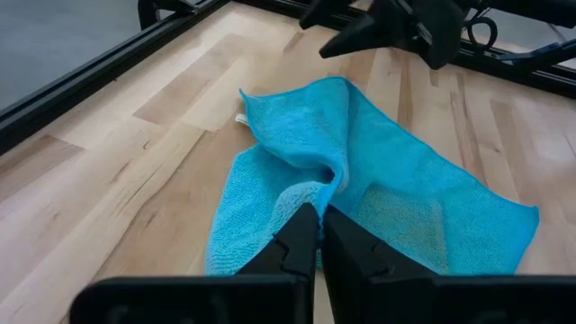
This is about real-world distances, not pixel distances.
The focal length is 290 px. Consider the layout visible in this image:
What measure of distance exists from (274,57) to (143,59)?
169 mm

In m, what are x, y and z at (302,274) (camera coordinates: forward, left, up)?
(0.057, -0.002, -0.022)

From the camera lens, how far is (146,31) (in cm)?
37.1

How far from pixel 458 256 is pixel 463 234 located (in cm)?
2.5

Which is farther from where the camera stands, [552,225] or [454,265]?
[552,225]

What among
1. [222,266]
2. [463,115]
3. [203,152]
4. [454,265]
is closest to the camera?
[222,266]

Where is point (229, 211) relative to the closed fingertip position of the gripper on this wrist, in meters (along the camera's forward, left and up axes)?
(0.118, 0.057, -0.018)

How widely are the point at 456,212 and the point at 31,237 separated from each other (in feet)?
1.103

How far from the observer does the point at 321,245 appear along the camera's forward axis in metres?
0.092

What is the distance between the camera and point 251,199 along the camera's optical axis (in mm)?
237

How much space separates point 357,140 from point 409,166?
58mm

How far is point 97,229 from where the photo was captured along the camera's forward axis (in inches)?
8.20

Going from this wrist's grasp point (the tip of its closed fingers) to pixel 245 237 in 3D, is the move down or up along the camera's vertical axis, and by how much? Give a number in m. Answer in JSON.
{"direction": "down", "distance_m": 0.033}

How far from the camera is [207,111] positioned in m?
0.312

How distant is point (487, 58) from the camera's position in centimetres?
46.3

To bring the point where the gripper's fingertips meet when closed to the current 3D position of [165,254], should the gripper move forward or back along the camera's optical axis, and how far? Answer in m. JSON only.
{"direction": "forward", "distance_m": 0.095}

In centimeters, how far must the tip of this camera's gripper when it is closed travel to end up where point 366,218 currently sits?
15.1

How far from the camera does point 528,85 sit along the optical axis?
46.5 cm

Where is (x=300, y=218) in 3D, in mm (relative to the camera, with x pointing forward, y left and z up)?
(90, -3, -16)

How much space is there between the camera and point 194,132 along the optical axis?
11.31 inches

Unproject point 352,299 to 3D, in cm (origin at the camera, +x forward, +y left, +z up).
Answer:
(6.6, -1.4, -3.1)

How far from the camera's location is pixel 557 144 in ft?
1.212

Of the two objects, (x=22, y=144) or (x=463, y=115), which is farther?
(x=463, y=115)

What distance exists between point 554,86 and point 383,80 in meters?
0.294

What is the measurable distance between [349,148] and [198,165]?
14.9cm

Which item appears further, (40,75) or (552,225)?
(40,75)

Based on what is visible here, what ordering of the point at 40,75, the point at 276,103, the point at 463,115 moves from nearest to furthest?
the point at 276,103 → the point at 463,115 → the point at 40,75
